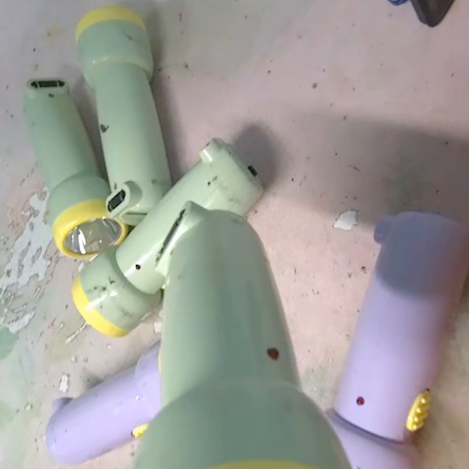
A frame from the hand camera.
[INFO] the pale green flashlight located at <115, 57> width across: 3.5 cm
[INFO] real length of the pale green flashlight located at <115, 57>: 12.4 cm
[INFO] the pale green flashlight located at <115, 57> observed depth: 28.0 cm
